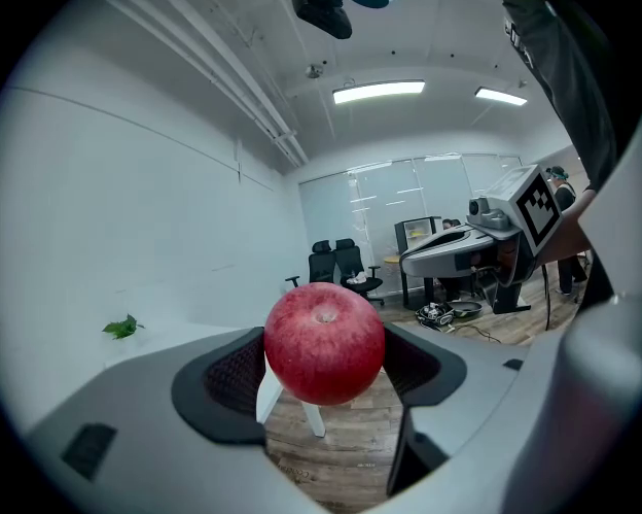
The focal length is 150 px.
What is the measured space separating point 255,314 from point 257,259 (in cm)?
61.3

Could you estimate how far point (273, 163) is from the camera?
2288 mm

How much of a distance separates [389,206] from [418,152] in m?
1.148

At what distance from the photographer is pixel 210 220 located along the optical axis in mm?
1113

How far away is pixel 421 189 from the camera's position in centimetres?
222.3

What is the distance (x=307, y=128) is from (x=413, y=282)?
3.416 metres

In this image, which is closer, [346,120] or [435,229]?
[435,229]

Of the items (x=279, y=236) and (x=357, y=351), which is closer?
(x=357, y=351)

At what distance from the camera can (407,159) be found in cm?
219.6

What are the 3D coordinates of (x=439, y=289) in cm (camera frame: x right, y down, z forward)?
(196.7, 55.2, 219.1)

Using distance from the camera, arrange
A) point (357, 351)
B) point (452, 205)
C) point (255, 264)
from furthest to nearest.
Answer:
1. point (452, 205)
2. point (255, 264)
3. point (357, 351)

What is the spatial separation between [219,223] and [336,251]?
170.2 cm

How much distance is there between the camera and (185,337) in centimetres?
61.6

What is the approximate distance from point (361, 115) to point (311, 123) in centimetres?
95.0

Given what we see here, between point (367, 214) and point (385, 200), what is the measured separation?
0.383m

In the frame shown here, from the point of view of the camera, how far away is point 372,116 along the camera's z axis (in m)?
2.192

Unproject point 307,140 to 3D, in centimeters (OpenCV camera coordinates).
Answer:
(-25.7, -216.9, 248.4)

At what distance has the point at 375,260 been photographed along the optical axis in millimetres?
2525

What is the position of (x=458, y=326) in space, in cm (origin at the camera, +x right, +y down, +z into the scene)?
(145.2, 73.6, 125.5)

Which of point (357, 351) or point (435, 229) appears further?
point (435, 229)

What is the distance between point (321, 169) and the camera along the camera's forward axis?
2509 millimetres

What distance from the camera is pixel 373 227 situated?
2.471 metres

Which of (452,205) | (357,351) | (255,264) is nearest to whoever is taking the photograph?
(357,351)
